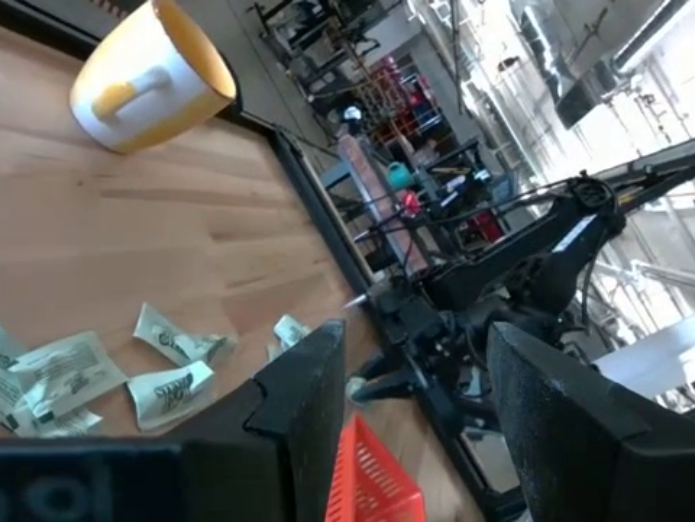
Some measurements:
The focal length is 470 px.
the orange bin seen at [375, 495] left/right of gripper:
left
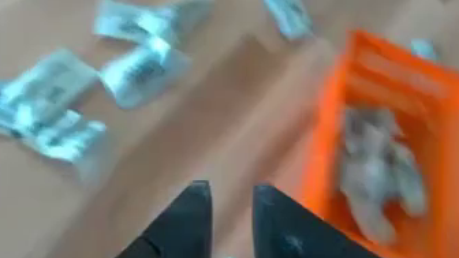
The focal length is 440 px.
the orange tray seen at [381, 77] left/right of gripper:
right
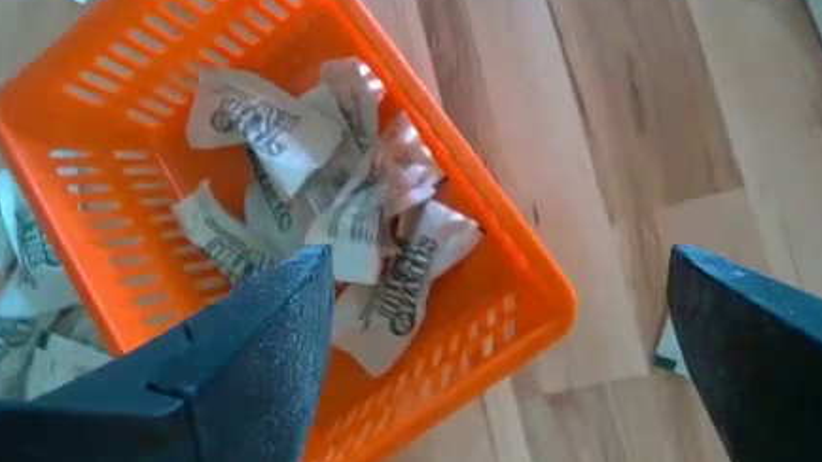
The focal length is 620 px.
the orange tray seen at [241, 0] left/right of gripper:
left
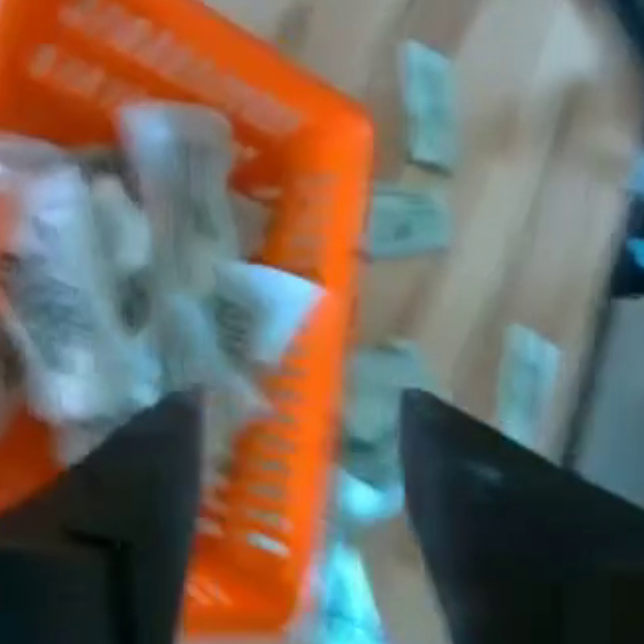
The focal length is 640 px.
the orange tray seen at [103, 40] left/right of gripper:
left
